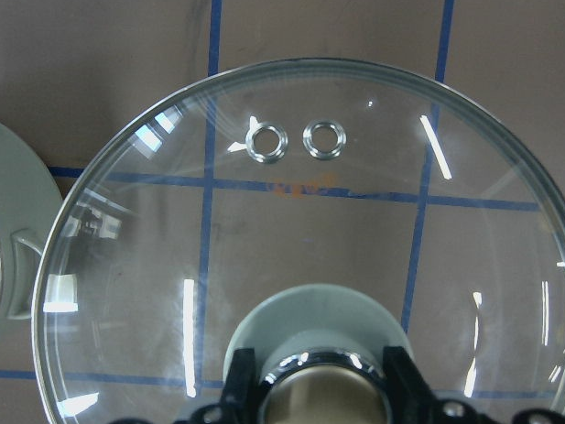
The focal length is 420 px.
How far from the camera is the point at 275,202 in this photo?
1.502 feet

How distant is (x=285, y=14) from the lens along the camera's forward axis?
0.430 m

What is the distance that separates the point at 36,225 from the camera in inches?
14.61

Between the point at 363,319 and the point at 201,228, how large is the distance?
318 millimetres

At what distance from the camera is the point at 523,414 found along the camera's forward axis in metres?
0.105

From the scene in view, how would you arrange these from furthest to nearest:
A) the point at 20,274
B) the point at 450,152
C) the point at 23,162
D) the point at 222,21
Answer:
the point at 222,21 → the point at 23,162 → the point at 20,274 → the point at 450,152

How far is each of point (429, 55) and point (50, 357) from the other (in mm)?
428

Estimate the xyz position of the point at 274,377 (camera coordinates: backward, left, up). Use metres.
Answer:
(-0.129, 0.003, -0.051)

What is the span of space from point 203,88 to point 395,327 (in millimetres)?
119

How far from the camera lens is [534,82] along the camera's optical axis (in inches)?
17.77

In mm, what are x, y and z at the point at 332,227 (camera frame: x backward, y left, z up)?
(-462, -55, -17)

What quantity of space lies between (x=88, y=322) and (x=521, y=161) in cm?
20.8

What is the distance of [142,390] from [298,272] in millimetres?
252

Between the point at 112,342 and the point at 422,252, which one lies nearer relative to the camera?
the point at 112,342

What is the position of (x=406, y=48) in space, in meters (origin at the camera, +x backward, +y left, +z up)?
(-0.440, -0.129, 0.171)

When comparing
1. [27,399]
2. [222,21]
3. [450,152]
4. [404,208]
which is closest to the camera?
[450,152]

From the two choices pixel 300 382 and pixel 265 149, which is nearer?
pixel 300 382

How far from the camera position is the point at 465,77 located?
0.448 metres

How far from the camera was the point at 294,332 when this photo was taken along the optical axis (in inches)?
5.84

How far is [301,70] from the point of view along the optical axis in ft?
0.562

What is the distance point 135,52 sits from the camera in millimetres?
432

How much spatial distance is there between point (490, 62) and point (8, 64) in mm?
498

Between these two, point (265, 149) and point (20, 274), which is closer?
point (265, 149)
